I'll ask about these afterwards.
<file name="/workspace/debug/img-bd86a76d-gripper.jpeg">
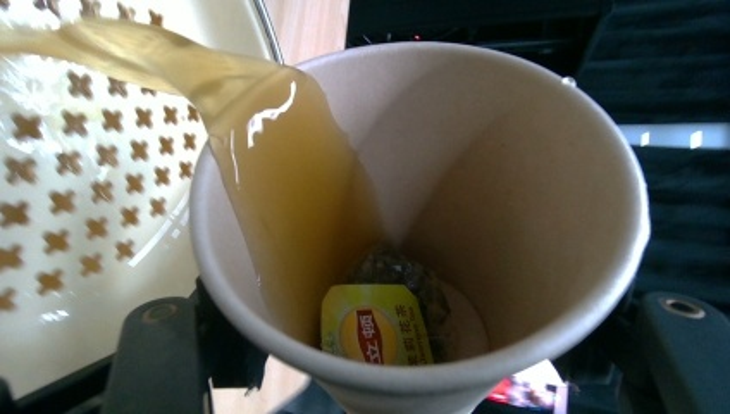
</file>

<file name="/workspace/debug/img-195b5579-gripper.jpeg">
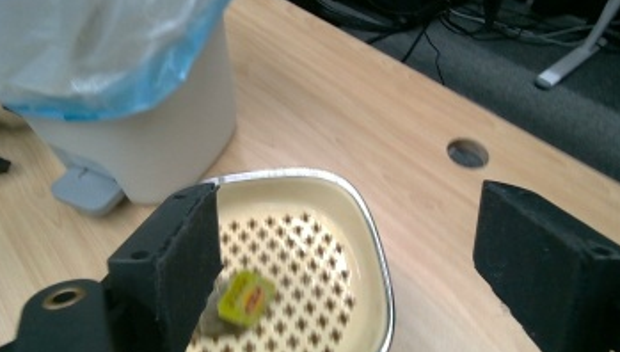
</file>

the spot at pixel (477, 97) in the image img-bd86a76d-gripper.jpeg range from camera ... 0.094 metres
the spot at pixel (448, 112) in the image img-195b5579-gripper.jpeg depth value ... 0.502 metres
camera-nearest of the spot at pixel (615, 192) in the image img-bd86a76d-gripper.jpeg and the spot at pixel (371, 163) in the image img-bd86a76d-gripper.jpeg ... The spot at pixel (615, 192) in the image img-bd86a76d-gripper.jpeg
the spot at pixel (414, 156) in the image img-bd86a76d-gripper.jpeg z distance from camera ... 0.121 metres
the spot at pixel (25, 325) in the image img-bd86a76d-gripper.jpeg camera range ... 0.187 metres
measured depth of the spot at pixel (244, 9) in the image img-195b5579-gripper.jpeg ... 0.664 metres
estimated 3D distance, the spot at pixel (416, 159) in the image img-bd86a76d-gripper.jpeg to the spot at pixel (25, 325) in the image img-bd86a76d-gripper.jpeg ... 0.212 metres
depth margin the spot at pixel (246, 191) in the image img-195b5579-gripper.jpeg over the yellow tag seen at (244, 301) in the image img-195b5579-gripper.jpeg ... 0.053 metres
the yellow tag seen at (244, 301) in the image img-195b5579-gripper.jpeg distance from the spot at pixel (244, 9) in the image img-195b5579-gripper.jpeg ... 0.575 metres
